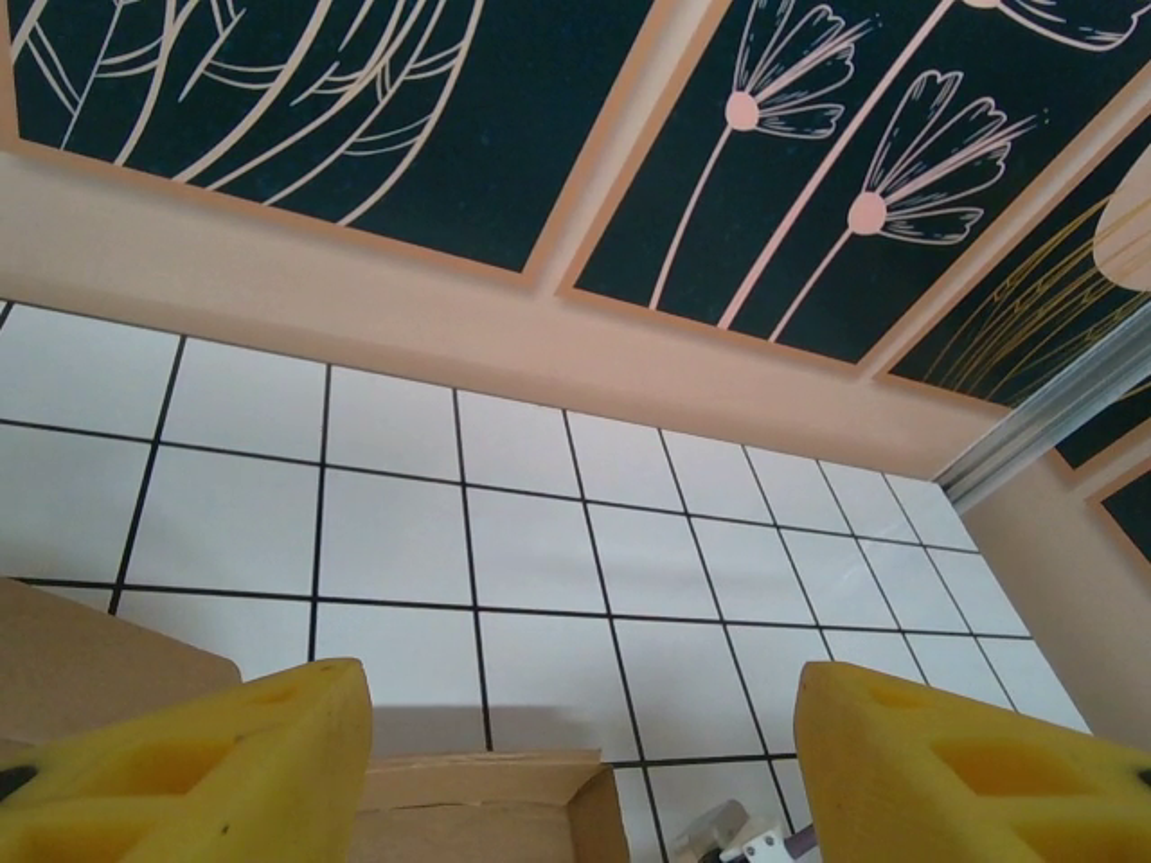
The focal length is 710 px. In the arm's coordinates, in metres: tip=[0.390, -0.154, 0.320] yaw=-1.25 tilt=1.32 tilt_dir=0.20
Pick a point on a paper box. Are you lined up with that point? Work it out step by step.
Paper box: pixel (470, 815)
Going straight down, the gripper lands: below the picture
Gap right in the picture: about 0.086 m
Gap up in the picture: about 0.094 m
Picture right, in the arm's axes = (cos(yaw), sin(yaw)) = (cos(-1.25), sin(-1.25)) = (0.315, -0.949)
Picture up, in the arm's axes = (-sin(yaw), cos(yaw)) = (0.949, 0.315)
Move = gap right * picture right + gap up * picture up = 0.086 * (0.315, -0.949) + 0.094 * (0.949, 0.315) = (0.116, -0.052) m
Goal = tip + move = (0.390, -0.154) + (0.116, -0.052) = (0.506, -0.206) m
Length of the move = sqrt(0.116^2 + (-0.052)^2) = 0.127 m
Lined up (within 0.02 m)? 0.127 >= 0.02, so no
